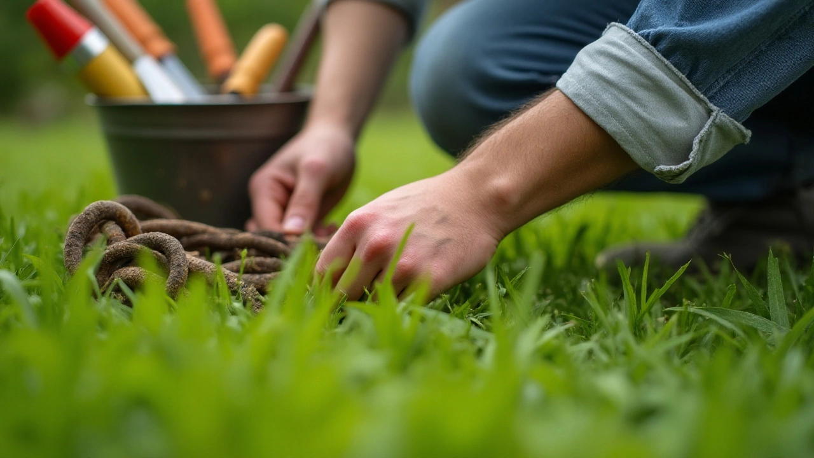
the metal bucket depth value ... 45.7 in
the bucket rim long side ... 10.6 in
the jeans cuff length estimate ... 5.5 in
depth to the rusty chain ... 33.6 in
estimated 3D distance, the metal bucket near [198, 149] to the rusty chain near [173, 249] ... 12.9 in
